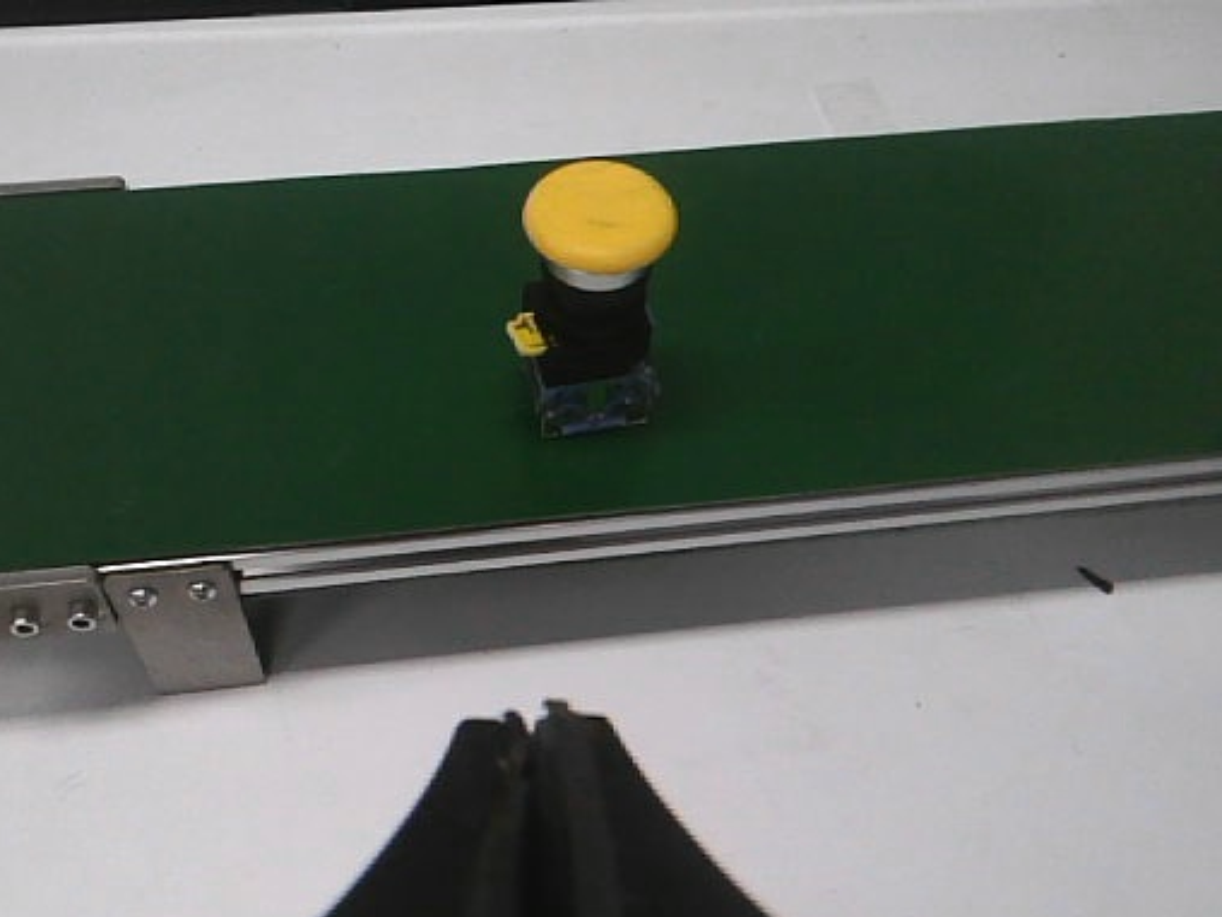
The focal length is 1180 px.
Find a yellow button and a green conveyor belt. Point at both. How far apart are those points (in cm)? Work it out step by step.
Yellow button: pixel (595, 215), depth ≈ 29.3 cm
Green conveyor belt: pixel (227, 367), depth ≈ 35.4 cm
Offset in the image plane ≈ 11.1 cm
Depth offset = 35.4 - 29.3 = 6.1 cm
Distance = sqrt(offset in the image plane^2 + depth offset^2) = sqrt(11.1^2 + 6.1^2) = 12.7 cm
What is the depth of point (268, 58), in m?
0.55
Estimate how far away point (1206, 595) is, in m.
0.40
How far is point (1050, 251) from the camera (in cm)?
39.1
